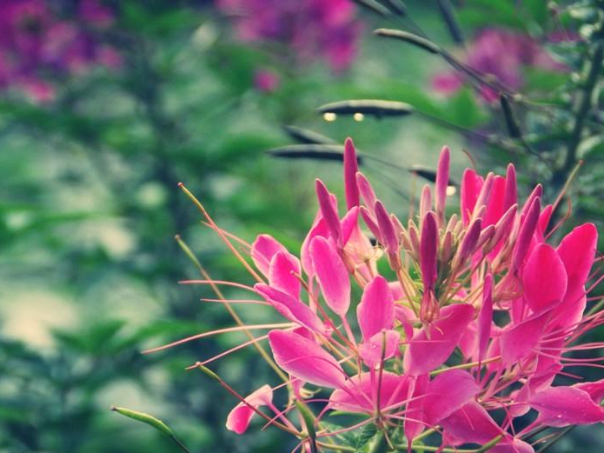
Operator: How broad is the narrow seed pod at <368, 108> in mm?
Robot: 5 millimetres
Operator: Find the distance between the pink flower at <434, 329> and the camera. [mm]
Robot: 246 millimetres
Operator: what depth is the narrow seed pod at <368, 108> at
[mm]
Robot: 300 millimetres
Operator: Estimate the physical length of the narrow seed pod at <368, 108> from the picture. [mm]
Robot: 30 millimetres
